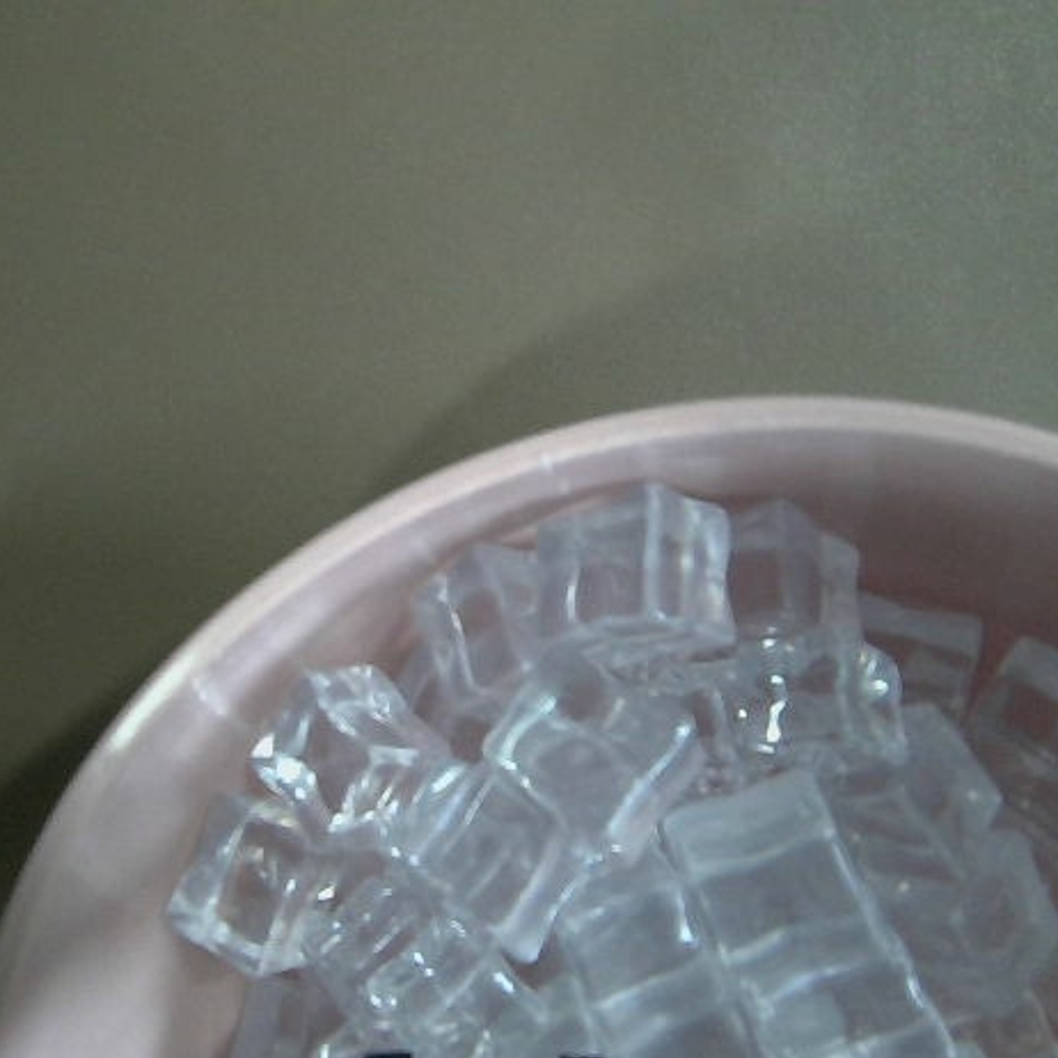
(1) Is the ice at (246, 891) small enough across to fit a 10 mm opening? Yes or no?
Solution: no
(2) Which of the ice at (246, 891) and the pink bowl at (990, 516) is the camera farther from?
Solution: ice
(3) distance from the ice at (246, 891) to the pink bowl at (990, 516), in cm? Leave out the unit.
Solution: 12.5
